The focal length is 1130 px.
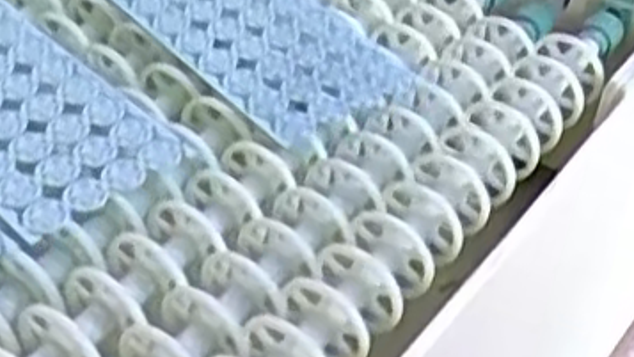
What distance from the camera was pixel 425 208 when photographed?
486 mm

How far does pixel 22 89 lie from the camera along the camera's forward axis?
1.701 feet

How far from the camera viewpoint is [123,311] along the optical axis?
435mm

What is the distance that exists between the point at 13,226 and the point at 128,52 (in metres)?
0.15

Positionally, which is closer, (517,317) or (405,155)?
(405,155)

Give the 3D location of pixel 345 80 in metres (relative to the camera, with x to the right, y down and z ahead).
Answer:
(0.014, -0.047, 0.534)

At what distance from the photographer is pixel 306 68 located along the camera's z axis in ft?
1.77

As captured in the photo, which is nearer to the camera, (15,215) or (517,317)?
(15,215)

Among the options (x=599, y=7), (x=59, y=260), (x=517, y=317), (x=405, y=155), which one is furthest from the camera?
(x=517, y=317)

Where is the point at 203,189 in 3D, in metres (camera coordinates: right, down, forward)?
(-0.049, 0.005, 0.490)

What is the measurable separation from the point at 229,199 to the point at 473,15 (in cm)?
19.8

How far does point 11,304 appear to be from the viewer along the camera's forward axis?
44.1cm

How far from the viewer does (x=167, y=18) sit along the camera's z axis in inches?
22.48

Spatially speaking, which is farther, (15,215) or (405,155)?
(405,155)

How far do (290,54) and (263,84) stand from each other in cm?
3.0

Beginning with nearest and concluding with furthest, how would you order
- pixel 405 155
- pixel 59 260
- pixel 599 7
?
pixel 59 260 < pixel 405 155 < pixel 599 7

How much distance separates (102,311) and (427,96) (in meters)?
0.20

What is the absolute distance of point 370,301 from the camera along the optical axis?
459 mm

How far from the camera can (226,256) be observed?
454 millimetres

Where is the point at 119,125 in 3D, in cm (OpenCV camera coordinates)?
(-8.7, -2.4, 50.3)

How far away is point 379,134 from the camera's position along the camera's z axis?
0.52 meters

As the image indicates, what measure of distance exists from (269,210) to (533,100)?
145 millimetres

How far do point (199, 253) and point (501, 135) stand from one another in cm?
16.2
